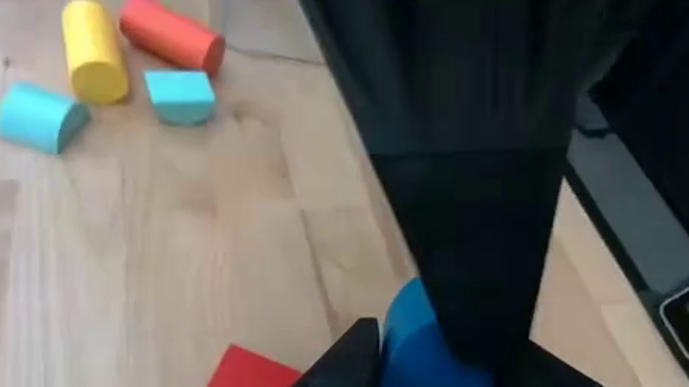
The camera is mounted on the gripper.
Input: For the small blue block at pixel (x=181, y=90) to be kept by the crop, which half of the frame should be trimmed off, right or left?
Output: Right
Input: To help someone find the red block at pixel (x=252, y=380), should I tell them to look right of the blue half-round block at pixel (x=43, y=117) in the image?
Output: Yes
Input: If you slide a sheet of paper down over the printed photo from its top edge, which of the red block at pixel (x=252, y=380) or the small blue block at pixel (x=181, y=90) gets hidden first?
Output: The small blue block
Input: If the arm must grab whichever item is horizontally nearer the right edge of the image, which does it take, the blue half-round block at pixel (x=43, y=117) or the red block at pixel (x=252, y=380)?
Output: The red block
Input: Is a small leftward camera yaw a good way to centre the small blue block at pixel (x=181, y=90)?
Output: Yes
